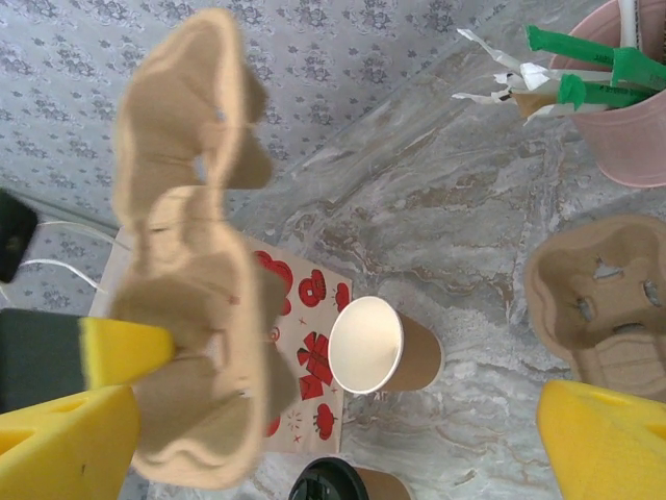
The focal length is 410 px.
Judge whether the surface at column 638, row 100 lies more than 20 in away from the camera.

no

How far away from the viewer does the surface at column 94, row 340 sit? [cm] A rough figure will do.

17 cm

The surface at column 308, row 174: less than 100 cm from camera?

yes

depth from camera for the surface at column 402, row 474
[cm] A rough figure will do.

40 cm

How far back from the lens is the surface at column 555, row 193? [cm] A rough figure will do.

38 cm

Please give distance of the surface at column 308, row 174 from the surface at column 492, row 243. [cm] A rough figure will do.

38 cm

